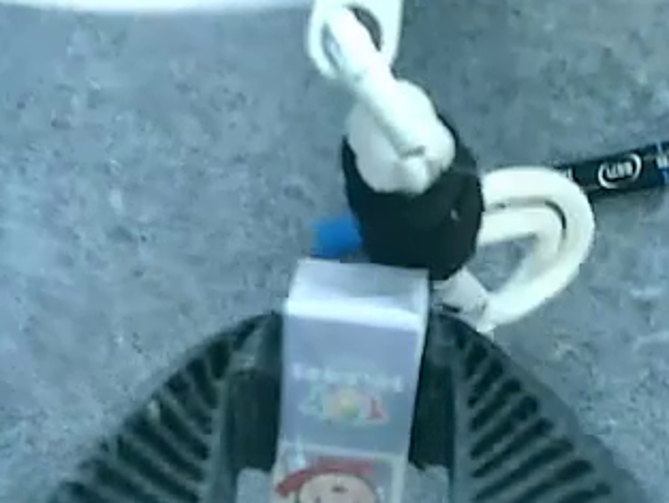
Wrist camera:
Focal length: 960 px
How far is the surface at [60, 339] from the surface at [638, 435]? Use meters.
0.171 meters
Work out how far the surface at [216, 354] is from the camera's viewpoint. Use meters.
0.120 meters
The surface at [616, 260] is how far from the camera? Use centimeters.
24.8 centimeters
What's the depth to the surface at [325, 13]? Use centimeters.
10.2 centimeters
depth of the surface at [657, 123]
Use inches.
9.9 inches
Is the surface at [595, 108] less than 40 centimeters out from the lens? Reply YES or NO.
YES
